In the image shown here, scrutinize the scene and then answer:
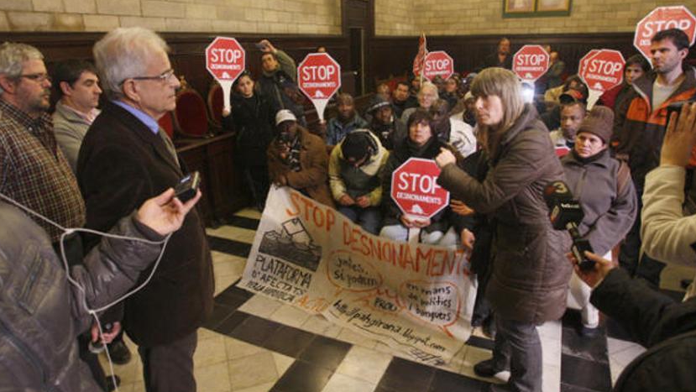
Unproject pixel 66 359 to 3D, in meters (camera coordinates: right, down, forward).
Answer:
(-0.61, 0.36, 0.91)

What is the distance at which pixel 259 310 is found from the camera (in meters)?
3.13

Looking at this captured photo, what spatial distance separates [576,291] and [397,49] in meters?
9.47

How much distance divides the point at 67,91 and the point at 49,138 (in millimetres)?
514

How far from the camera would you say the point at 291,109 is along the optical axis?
15.3 ft

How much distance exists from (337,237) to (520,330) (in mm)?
1539

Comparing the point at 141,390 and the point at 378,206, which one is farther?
the point at 378,206

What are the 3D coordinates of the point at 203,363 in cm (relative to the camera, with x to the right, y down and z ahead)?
(-90, 105, 261)

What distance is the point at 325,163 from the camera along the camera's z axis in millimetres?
3680

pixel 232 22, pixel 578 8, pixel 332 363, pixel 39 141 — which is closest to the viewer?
pixel 39 141

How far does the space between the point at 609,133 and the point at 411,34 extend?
10.8 m

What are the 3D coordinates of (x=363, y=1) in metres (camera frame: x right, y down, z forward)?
(0.36, -4.32, 9.08)

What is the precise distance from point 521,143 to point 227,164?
12.4 feet

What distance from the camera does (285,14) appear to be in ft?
22.8

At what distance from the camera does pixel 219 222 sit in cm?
470

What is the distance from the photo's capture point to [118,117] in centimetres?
148

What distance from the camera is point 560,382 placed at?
2331mm

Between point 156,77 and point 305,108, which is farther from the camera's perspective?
point 305,108

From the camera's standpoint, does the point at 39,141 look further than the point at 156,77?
Yes

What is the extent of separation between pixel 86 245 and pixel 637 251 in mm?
3746

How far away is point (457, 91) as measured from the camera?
6419 mm

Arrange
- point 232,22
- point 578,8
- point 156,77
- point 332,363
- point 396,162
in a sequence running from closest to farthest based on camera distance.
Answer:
point 156,77 → point 332,363 → point 396,162 → point 232,22 → point 578,8

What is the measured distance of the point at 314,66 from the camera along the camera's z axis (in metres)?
4.09
